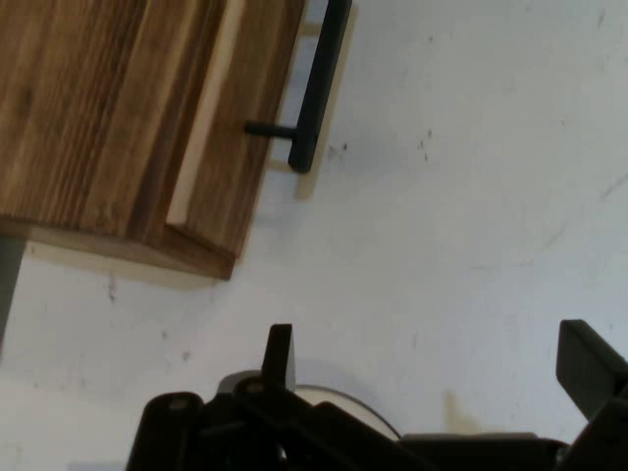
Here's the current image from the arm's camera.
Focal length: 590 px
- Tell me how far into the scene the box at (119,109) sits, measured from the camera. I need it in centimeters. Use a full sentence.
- The box at (119,109) has a depth from the camera of 40 cm.
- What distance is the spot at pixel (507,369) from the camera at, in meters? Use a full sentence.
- The spot at pixel (507,369) lies at roughly 0.43 m from the camera.
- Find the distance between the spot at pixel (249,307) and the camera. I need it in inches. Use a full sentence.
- Along the camera's viewing axis, the spot at pixel (249,307) is 19 in out.
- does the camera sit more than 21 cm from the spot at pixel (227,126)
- Yes
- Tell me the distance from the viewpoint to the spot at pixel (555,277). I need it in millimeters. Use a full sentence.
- In camera coordinates, the spot at pixel (555,277) has a depth of 435 mm.
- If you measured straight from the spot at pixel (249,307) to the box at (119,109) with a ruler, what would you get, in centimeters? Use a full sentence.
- From the spot at pixel (249,307) to the box at (119,109) it is 19 cm.
